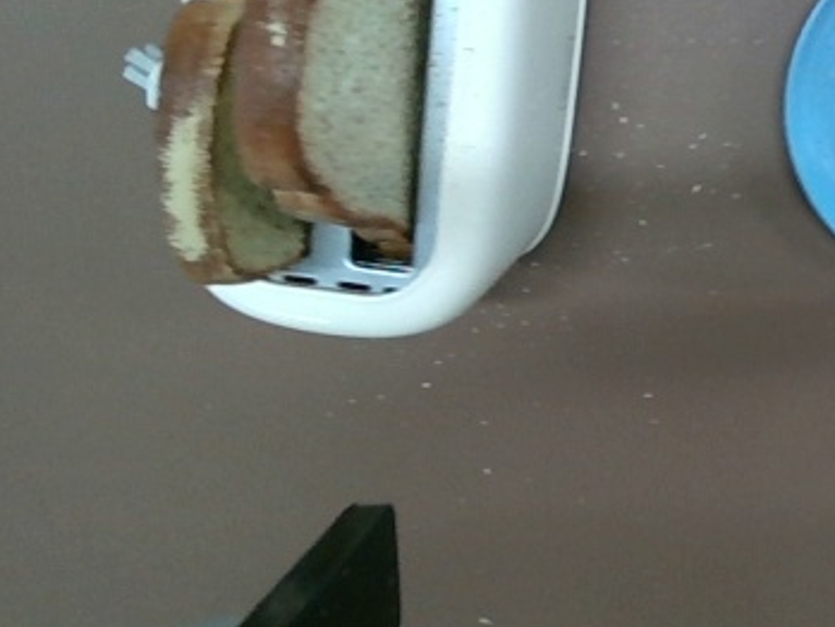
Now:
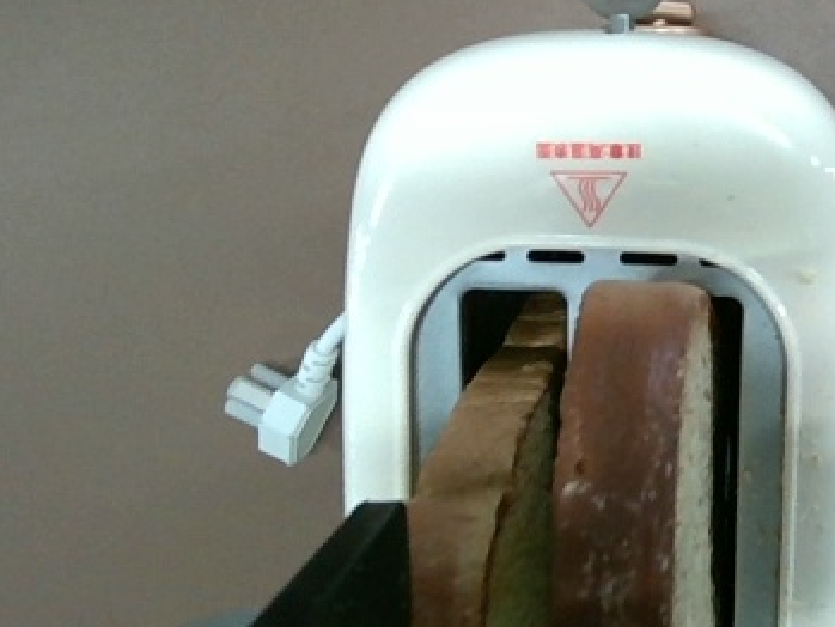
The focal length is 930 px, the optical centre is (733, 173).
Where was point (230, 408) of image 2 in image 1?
[127, 73]
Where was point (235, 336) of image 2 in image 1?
[131, 25]
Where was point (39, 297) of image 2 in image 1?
out of view
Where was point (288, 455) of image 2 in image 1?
hidden
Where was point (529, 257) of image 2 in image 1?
out of view
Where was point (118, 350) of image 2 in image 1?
[44, 28]
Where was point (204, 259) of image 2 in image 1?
out of view
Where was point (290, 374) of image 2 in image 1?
hidden
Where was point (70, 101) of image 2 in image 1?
out of view
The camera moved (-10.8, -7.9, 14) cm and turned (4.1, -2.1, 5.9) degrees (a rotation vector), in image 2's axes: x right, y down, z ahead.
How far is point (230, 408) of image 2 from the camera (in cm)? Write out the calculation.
Same point in image 1: (127, 73)
Lens distortion: small
With the camera's turn undone = (127, 73) rotated by (-4.1, 2.1, -5.9) degrees = (172, 201)
Disparity in y = 201 - 408 = -207 px
Pixels from centre = 201 - 173 = 28 px
Depth = (focal length · move down - pixels from centre · move ahead) / disparity = (930 · (-7.9) - 28 · 14) / (-207) = (-7347 - 392) / (-207) = -7739 / (-207) = 37.4 cm
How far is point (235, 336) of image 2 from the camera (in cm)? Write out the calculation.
Same point in image 1: (131, 25)
Lens distortion: small
With the camera's turn undone = (131, 25) rotated by (-4.1, 2.1, -5.9) degrees = (174, 154)
Disparity in y = 154 - 336 = -182 px
Pixels from centre = 154 - 173 = -19 px
Depth = (focal length · move down - pixels from centre · move ahead) / disparity = (930 · (-7.9) - (-19) · 14) / (-182) = (-7347 - (-266)) / (-182) = -7081 / (-182) = 38.9 cm
